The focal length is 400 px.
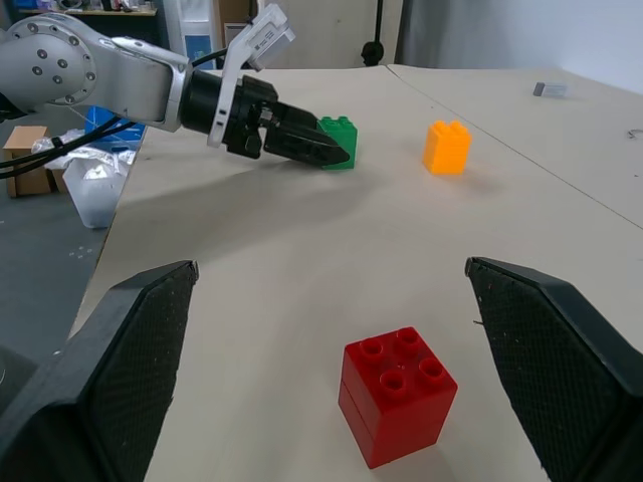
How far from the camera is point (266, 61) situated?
1.037 feet

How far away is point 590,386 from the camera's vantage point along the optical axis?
0.202 feet

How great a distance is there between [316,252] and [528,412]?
0.657ft

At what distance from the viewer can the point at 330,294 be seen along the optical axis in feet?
0.775

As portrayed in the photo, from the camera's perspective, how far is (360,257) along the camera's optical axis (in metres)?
0.268

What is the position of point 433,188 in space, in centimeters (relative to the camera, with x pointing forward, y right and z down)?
(35.7, 10.5, -4.6)

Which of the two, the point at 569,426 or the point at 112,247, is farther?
the point at 112,247

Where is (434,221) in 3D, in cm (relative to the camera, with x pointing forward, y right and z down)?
(31.0, 9.2, -1.4)

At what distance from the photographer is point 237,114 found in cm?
32.2

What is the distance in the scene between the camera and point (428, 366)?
14.8 cm

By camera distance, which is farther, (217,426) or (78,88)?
(78,88)

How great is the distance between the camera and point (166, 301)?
82 mm

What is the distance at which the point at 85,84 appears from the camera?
0.910ft

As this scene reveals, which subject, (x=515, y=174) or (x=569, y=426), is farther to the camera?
(x=515, y=174)

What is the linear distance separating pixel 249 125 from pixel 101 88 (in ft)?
0.362

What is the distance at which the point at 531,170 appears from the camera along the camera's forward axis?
39.8 cm

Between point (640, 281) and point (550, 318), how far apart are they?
25.2 cm

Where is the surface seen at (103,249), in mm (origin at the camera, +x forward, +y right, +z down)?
(266, -143, 7)

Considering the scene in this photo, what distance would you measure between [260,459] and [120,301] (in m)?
0.116

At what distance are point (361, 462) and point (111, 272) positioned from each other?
0.610 feet

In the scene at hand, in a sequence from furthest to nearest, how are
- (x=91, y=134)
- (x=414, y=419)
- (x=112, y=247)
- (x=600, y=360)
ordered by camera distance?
(x=91, y=134), (x=112, y=247), (x=414, y=419), (x=600, y=360)

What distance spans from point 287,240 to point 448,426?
157 millimetres

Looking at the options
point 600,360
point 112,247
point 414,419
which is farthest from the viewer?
point 112,247
